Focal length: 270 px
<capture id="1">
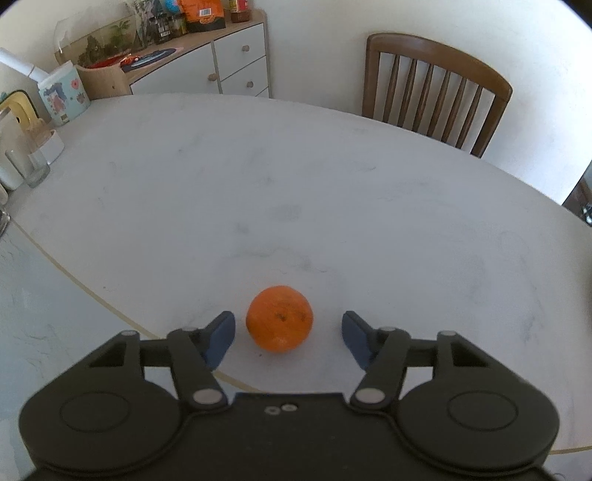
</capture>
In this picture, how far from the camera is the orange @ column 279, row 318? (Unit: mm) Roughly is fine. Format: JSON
{"value_mm": 141}
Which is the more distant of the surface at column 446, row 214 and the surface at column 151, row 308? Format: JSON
{"value": "surface at column 446, row 214"}
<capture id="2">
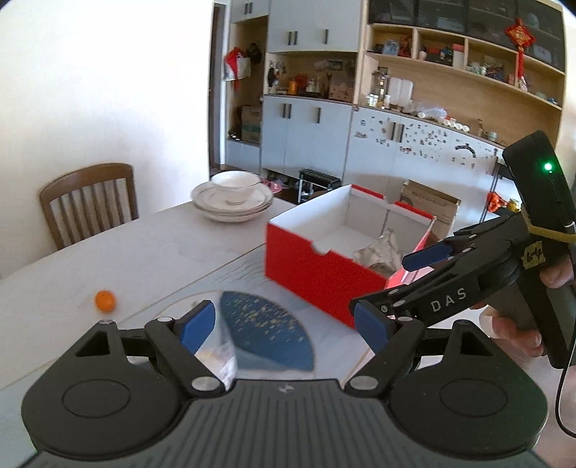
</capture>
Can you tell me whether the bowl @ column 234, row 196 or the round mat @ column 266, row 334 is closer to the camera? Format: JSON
{"value": "round mat"}
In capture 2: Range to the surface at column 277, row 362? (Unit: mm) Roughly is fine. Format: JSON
{"value_mm": 329}
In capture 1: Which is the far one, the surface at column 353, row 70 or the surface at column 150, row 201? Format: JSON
{"value": "surface at column 353, row 70"}
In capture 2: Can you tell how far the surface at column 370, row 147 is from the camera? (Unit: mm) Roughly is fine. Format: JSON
{"value_mm": 2021}
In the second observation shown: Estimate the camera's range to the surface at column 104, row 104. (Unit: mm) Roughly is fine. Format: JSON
{"value_mm": 864}
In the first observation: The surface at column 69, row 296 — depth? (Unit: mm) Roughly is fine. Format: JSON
{"value_mm": 180}
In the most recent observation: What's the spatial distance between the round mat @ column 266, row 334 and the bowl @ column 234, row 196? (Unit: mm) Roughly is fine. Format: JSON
{"value_mm": 355}
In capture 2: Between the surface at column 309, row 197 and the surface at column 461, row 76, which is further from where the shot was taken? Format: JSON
{"value": "surface at column 309, row 197"}
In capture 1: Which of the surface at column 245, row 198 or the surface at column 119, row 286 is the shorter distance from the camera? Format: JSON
{"value": "surface at column 119, row 286"}
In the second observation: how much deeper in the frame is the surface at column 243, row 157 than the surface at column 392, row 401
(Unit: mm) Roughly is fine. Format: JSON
{"value_mm": 3009}
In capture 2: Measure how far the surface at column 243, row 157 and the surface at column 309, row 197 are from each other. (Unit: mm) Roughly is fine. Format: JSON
{"value_mm": 1083}
